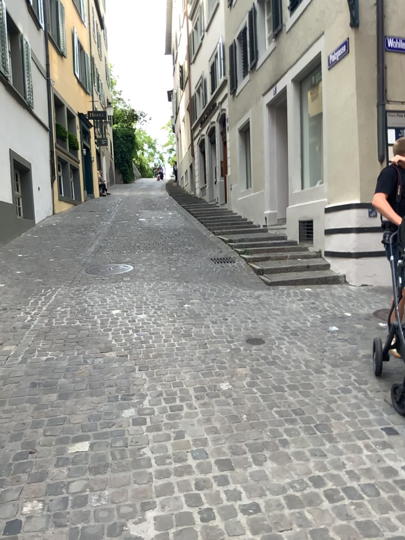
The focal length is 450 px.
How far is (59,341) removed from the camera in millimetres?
4020

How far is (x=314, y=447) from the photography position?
8.10 ft

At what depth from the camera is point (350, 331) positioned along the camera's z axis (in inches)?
167

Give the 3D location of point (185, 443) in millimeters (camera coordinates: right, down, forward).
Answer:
(-90, 1005, 2516)

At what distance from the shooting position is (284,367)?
11.5 feet

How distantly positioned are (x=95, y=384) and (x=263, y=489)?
1.54 m

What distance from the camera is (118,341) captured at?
403 centimetres

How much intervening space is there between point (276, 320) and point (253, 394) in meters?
1.62

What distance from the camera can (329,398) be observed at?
300cm

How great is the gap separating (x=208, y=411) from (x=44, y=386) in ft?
4.01

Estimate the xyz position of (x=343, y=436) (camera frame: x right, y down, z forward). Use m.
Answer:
(0.82, 0.99, 2.58)

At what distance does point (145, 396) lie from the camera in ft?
10.0

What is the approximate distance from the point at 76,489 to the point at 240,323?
265 cm

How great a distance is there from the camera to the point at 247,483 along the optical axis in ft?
7.15

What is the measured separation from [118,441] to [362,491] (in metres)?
1.30

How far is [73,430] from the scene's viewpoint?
263 centimetres

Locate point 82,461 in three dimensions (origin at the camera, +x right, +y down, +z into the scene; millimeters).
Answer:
(-624, 1034, 2342)
